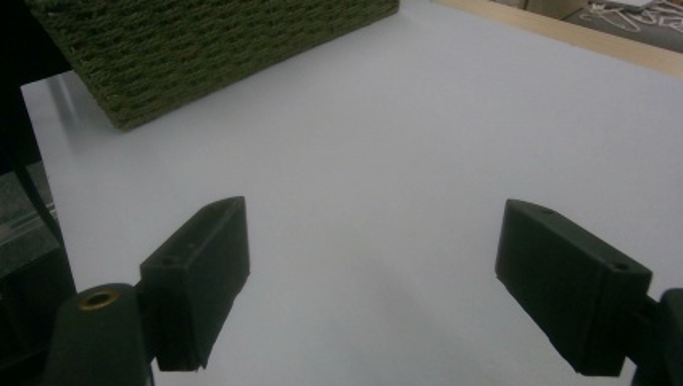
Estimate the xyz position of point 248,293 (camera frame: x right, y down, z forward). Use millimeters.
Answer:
(-57, 63, 218)

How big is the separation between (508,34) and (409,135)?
0.710 feet

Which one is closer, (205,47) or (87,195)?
(87,195)

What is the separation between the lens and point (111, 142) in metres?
0.33

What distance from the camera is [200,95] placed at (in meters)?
0.37

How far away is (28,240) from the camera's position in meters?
1.10

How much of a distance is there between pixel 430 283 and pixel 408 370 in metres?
0.05

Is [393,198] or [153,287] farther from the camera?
[393,198]

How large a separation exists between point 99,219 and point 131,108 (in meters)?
0.12

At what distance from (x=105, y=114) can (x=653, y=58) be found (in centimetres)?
58.4

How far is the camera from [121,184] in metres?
0.29

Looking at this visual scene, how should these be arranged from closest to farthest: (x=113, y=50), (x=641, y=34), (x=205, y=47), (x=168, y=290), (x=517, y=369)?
(x=168, y=290) < (x=517, y=369) < (x=113, y=50) < (x=205, y=47) < (x=641, y=34)

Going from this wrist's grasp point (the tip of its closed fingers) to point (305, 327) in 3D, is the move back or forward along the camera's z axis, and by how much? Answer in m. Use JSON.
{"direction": "forward", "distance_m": 0.088}

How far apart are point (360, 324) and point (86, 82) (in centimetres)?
31.3

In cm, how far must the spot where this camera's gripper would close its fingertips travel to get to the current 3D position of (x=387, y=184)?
15.7

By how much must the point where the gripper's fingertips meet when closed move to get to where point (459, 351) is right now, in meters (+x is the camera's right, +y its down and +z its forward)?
(0.054, 0.077, 0.071)

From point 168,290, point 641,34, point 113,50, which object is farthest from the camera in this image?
point 641,34

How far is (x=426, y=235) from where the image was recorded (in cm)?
23.3

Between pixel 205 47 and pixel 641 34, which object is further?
pixel 641 34

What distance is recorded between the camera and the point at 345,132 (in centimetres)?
31.1

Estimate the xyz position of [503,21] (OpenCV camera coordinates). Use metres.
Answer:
(0.212, -0.223, 0.454)

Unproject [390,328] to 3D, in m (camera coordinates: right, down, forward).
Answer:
(0.028, 0.076, 0.195)

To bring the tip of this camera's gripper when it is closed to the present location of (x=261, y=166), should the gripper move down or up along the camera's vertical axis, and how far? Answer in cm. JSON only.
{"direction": "up", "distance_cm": 2.8}

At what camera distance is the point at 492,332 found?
189mm

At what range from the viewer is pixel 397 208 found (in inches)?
9.88

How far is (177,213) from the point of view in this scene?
267mm

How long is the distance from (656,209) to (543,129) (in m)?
0.10
